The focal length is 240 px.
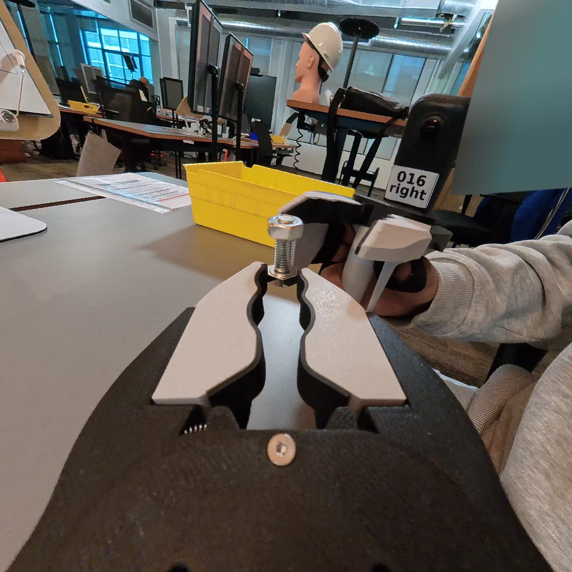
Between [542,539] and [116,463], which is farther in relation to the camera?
[542,539]

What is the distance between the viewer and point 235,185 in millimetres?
391

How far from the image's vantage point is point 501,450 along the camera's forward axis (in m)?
0.210

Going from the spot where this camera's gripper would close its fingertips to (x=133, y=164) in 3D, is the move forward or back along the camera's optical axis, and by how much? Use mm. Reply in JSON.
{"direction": "forward", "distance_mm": 2066}

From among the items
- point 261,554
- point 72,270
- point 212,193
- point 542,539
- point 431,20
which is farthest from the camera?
point 431,20

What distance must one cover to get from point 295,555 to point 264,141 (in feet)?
13.018

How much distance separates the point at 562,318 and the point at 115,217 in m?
0.659

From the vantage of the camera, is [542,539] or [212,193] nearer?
[542,539]

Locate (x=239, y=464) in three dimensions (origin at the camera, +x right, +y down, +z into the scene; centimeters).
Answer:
(-0.9, 3.5, 4.8)

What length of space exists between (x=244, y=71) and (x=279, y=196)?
4.395 ft

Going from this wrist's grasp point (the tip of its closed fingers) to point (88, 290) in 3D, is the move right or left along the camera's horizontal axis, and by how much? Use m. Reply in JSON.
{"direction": "left", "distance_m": 0.214}

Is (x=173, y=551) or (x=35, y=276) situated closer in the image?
(x=173, y=551)

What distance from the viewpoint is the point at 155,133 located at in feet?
6.362

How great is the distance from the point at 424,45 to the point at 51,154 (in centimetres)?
653.3

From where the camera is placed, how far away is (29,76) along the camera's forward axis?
0.300 metres

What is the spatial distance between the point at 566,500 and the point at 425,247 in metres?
0.178

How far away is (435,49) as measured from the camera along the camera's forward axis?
437.8 centimetres

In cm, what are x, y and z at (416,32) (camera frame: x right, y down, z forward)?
(233.8, -454.6, 429.6)

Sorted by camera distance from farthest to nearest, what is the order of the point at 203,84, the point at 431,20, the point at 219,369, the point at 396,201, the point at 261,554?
the point at 431,20 → the point at 203,84 → the point at 396,201 → the point at 219,369 → the point at 261,554

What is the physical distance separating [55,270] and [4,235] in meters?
0.118

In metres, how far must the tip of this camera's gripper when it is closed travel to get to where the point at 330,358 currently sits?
0.078

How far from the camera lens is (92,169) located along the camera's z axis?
2.165 metres

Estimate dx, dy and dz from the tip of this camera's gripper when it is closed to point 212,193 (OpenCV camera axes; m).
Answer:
(-0.126, -0.150, 0.271)

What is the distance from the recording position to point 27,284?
0.831 feet

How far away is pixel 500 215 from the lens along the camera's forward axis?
172.4 cm

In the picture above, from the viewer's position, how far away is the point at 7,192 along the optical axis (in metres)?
0.446

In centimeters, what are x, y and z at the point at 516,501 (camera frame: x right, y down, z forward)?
(15.0, 14.0, 15.6)
